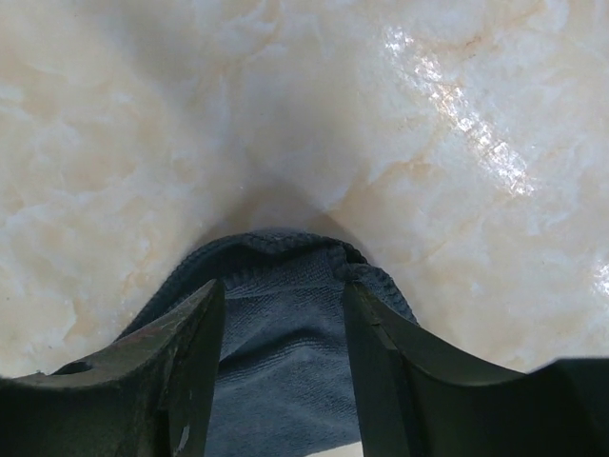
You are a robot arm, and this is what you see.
**In a straight line, how far is the slate towel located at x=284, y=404 from the fingertips? [metres] Use a full sentence.**
The straight-line distance between the gripper tips and the slate towel is 0.086 m.

